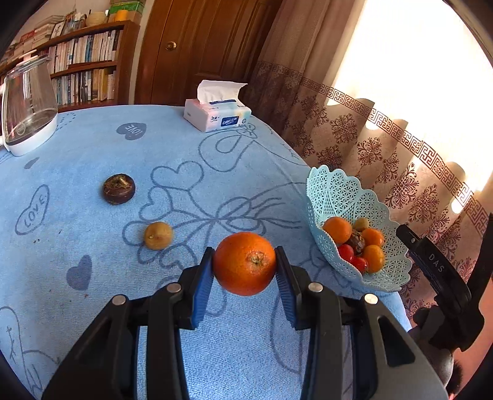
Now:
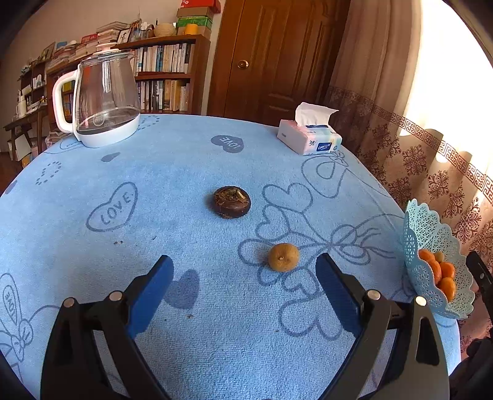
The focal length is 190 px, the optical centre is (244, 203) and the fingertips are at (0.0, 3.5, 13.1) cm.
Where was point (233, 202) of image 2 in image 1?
[117, 189]
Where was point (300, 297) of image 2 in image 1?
[177, 273]
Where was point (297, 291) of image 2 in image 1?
[174, 267]
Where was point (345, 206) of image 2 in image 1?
[242, 178]
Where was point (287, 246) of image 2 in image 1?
[158, 225]
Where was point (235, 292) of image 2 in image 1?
[119, 271]
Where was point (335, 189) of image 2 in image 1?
[233, 162]
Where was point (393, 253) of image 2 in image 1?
[299, 223]
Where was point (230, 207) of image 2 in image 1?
[115, 194]
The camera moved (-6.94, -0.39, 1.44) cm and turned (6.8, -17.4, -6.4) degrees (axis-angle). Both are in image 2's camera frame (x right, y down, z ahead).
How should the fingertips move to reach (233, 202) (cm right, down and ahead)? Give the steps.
Same point in image 1: (117, 189)
Lens distortion: too large to triangulate
Estimated depth ~ 19.7 cm
Right of the camera = (x - centre x) * depth / focal length = (233 - 244) * 19.7 / 190 = -1.1 cm
Down from the camera = (y - centre y) * depth / focal length = (202 - 203) * 19.7 / 190 = -0.1 cm
Offset = (right, down, depth) - fingertips = (-1.1, -0.1, 19.7) - (0.0, 3.5, 13.1) = (-1.1, -3.6, 6.6) cm
Between the fingers? no
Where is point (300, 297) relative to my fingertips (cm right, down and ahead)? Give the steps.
Same point in image 1: (177, 273)
Lens distortion: too large to triangulate
Estimated depth ~ 14.6 cm
Right of the camera ~ 4.9 cm
Down from the camera ~ 8.3 cm
Offset = (right, down, depth) - fingertips = (4.9, 8.3, 14.6) - (0.0, 3.5, 13.1) = (4.9, 4.8, 1.5) cm
Between the fingers? no
